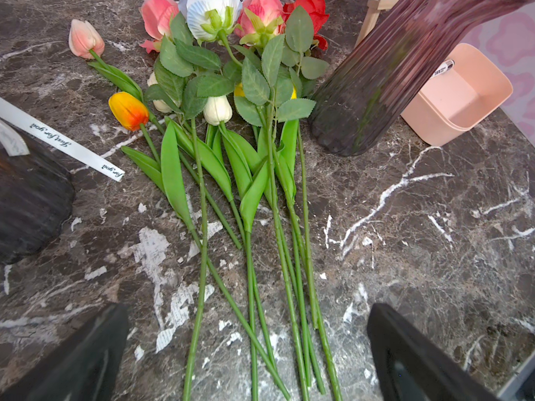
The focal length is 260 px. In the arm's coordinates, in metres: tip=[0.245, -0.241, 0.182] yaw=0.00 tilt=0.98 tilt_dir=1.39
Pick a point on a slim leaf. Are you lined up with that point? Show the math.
Slim leaf: at (297, 108)
Going straight down, the gripper lands at: (202, 316)
Gap right in the picture ≈ 0.099 m
Gap up in the picture ≈ 0.217 m
Picture right, in the arm's axes = (cos(yaw), sin(yaw)) = (cos(0.00), sin(0.00)) = (1.000, 0.000)
Picture up, in the arm's axes = (-sin(yaw), cos(yaw)) = (0.000, 1.000)
Move = gap right × picture right + gap up × picture up = 0.099 × (1.000, 0.000) + 0.217 × (0.000, 1.000) = (0.099, 0.217) m
Goal = tip + move = (0.245, -0.241) + (0.099, 0.217) = (0.344, -0.024) m
Distance to move = √(0.099² + 0.217²) = 0.239 m
Lined up (within 0.02 m)? 0.239 ≥ 0.02, so no
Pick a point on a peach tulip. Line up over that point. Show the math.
Peach tulip: at (85, 39)
Going straight down, the gripper lands at: (202, 316)
Gap right in the picture ≈ -0.162 m
Gap up in the picture ≈ 0.275 m
Picture right, in the arm's axes = (cos(yaw), sin(yaw)) = (cos(0.00), sin(0.00)) = (1.000, 0.000)
Picture up, in the arm's axes = (-sin(yaw), cos(yaw)) = (0.000, 1.000)
Move = gap right × picture right + gap up × picture up = -0.162 × (1.000, 0.000) + 0.275 × (0.000, 1.000) = (-0.162, 0.275) m
Goal = tip + move = (0.245, -0.241) + (-0.162, 0.275) = (0.083, 0.034) m
Distance to move = √((-0.162)² + 0.275²) = 0.319 m
Lined up before moving (within 0.02 m)? 0.319 ≥ 0.02, so no
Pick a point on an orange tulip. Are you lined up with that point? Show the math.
Orange tulip: at (129, 110)
Going straight down, the gripper lands at: (202, 316)
Gap right in the picture ≈ -0.097 m
Gap up in the picture ≈ 0.188 m
Picture right, in the arm's axes = (cos(yaw), sin(yaw)) = (cos(0.00), sin(0.00)) = (1.000, 0.000)
Picture up, in the arm's axes = (-sin(yaw), cos(yaw)) = (0.000, 1.000)
Move = gap right × picture right + gap up × picture up = -0.097 × (1.000, 0.000) + 0.188 × (0.000, 1.000) = (-0.097, 0.188) m
Goal = tip + move = (0.245, -0.241) + (-0.097, 0.188) = (0.148, -0.053) m
Distance to move = √((-0.097)² + 0.188²) = 0.212 m
Lined up (within 0.02 m)? 0.212 ≥ 0.02, so no
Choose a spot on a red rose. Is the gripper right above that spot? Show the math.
Red rose: at (310, 1)
Going straight down, the gripper lands at: (202, 316)
Gap right in the picture ≈ 0.119 m
Gap up in the picture ≈ 0.378 m
Picture right, in the arm's axes = (cos(yaw), sin(yaw)) = (cos(0.00), sin(0.00)) = (1.000, 0.000)
Picture up, in the arm's axes = (-sin(yaw), cos(yaw)) = (0.000, 1.000)
Move = gap right × picture right + gap up × picture up = 0.119 × (1.000, 0.000) + 0.378 × (0.000, 1.000) = (0.119, 0.378) m
Goal = tip + move = (0.245, -0.241) + (0.119, 0.378) = (0.364, 0.137) m
Distance to move = √(0.119² + 0.378²) = 0.396 m
Lined up (within 0.02 m)? 0.396 ≥ 0.02, so no
